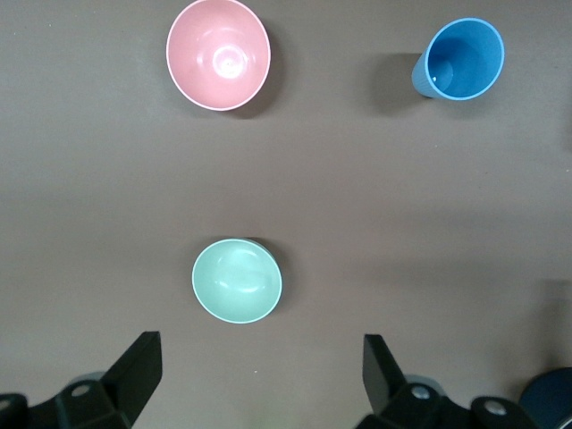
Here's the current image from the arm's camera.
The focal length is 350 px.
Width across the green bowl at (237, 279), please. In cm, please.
13.4 cm
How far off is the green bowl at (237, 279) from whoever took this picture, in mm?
561 mm
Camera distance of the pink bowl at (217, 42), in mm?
473 mm
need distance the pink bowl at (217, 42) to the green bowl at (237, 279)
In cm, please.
35.3 cm
